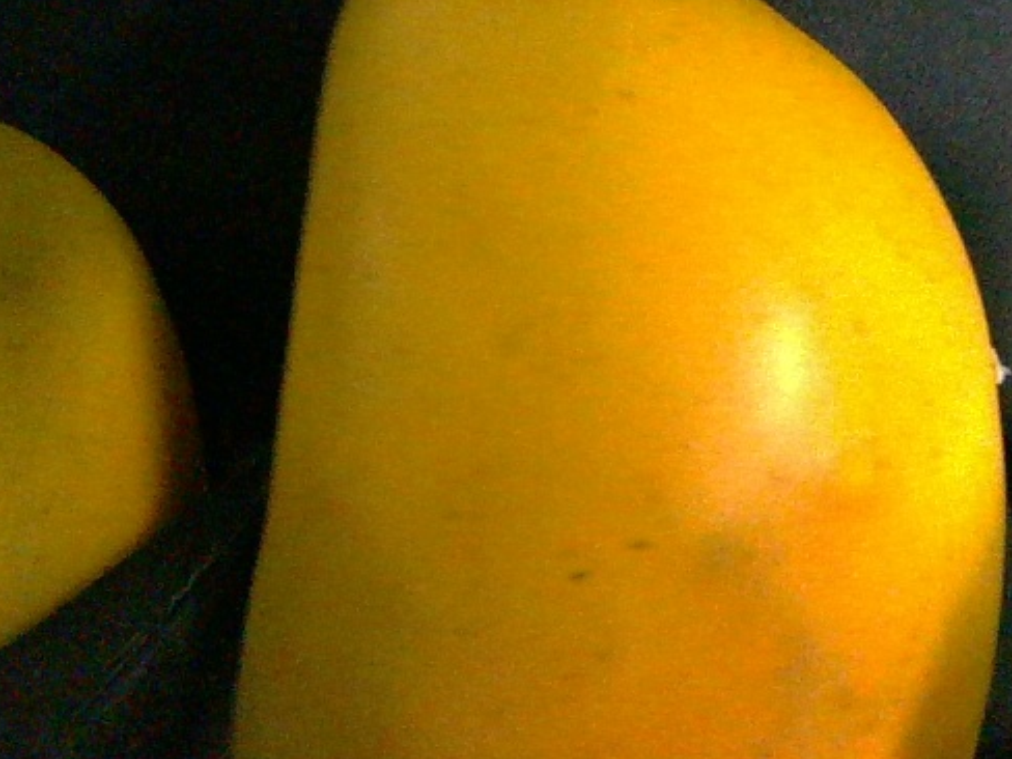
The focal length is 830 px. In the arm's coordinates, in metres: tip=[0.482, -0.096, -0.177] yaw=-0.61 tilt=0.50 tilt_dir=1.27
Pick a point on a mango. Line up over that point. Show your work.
Mango: pixel (623, 368)
Going straight down, the gripper lands at: (666, 458)
Error right in the picture: about 0.000 m
Error up in the picture: about 0.017 m
Picture right, in the arm's axes = (cos(yaw), sin(yaw)) = (cos(-0.61), sin(-0.61)) = (0.820, -0.573)
Picture up, in the arm's axes = (-sin(yaw), cos(yaw)) = (0.573, 0.820)
Move = error right * picture right + error up * picture up = 0.000 * (0.820, -0.573) + 0.017 * (0.573, 0.820) = (0.010, 0.014) m
New position = tip + move = (0.482, -0.096) + (0.010, 0.014) = (0.492, -0.082) m
Distance to move = sqrt(0.010^2 + 0.014^2) = 0.017 m
Already lined up (within 0.02 m)? 0.017 < 0.02, so yes
